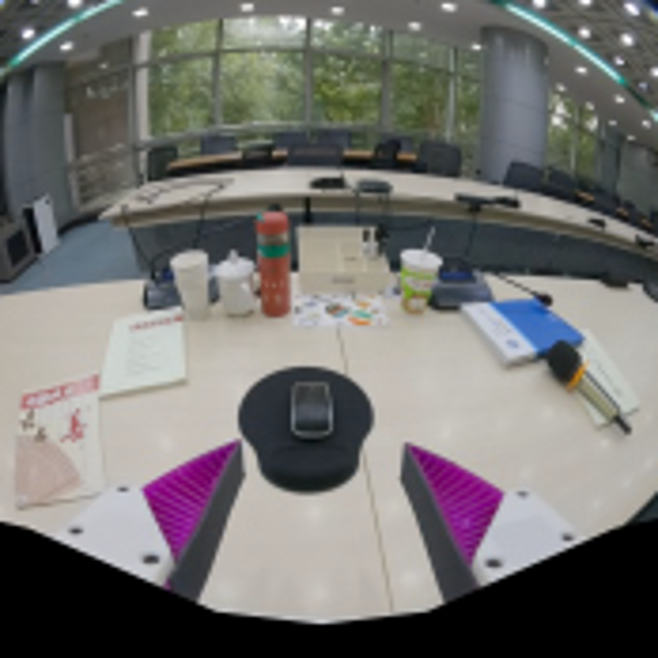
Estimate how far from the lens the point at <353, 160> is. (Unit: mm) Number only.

3520

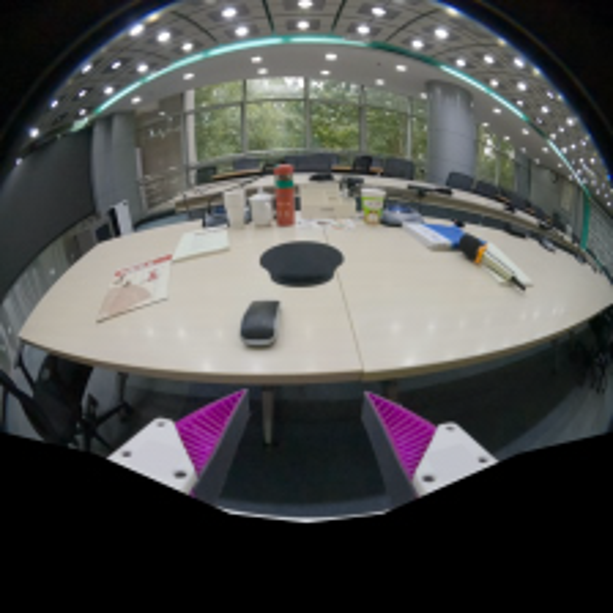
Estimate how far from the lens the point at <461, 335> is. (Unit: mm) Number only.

362

